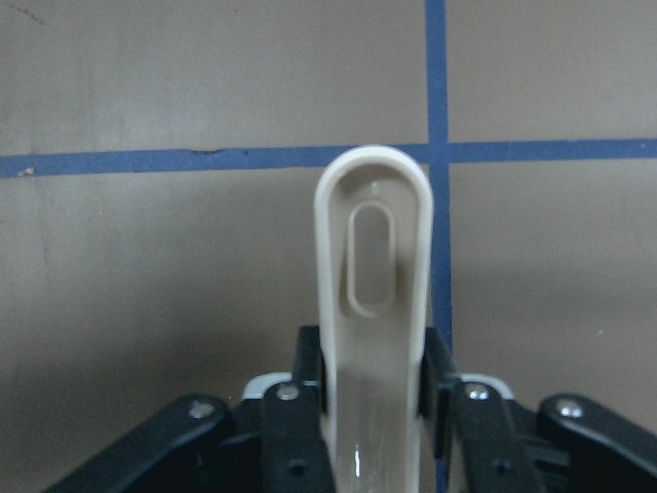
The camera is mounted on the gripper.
Of the pair the spot at (x=479, y=432) and the spot at (x=540, y=15), the one farther out is the spot at (x=540, y=15).
The camera sees the spot at (x=167, y=446) at a depth of 90 mm.
Measured from the camera, the spot at (x=612, y=295) is 243 mm away.
